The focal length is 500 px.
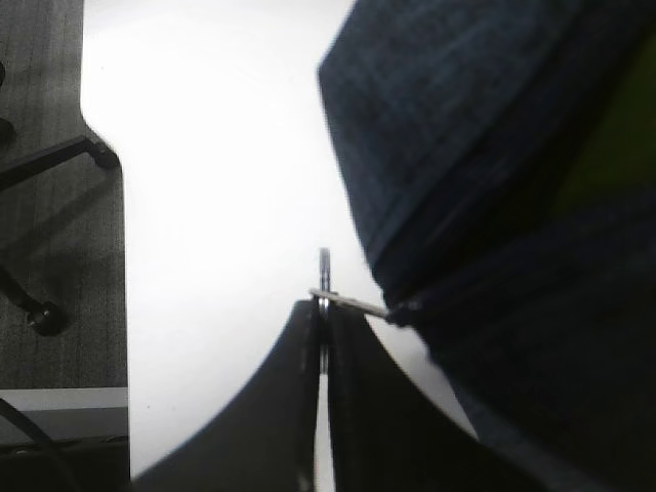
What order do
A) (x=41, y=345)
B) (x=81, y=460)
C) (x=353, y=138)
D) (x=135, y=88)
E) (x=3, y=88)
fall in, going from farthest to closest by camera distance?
(x=3, y=88)
(x=41, y=345)
(x=81, y=460)
(x=135, y=88)
(x=353, y=138)

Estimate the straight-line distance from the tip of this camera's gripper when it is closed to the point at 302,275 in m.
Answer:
0.091

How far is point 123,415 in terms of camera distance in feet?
2.280

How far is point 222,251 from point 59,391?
600mm

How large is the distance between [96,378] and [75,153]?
0.599 meters

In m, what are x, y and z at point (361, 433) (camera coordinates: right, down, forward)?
(0.004, 0.028, 0.068)

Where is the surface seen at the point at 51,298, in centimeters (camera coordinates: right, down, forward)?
(-66.1, 16.9, 120.4)

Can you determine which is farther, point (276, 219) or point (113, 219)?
point (113, 219)

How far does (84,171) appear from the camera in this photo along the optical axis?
1.403 metres

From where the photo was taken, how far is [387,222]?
76 millimetres

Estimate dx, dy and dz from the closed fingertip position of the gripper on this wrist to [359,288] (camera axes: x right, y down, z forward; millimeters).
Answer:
(13, -1, 82)

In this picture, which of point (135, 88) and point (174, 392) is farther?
point (135, 88)

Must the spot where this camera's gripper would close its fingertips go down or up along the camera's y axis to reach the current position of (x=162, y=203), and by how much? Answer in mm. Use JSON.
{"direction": "up", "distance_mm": 37}

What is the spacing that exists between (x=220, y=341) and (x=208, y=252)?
0.141ft

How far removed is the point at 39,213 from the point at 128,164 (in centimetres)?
128.0

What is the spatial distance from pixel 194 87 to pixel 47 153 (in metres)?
1.180

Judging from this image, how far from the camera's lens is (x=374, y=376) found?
0.274 ft

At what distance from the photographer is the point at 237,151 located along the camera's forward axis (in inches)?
9.99

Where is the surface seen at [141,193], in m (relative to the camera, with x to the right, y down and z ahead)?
(-0.094, -0.017, 0.253)

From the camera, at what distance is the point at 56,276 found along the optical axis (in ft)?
4.054

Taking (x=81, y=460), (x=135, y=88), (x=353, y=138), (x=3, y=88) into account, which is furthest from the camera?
(x=3, y=88)

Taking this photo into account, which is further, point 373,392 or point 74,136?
point 74,136

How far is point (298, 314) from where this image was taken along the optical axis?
106 millimetres

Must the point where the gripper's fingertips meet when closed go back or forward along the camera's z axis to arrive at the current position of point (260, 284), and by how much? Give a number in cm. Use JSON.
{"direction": "forward", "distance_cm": 9.2}

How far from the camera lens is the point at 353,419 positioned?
71 mm

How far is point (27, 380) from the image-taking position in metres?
1.107

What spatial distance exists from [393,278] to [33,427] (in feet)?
0.811
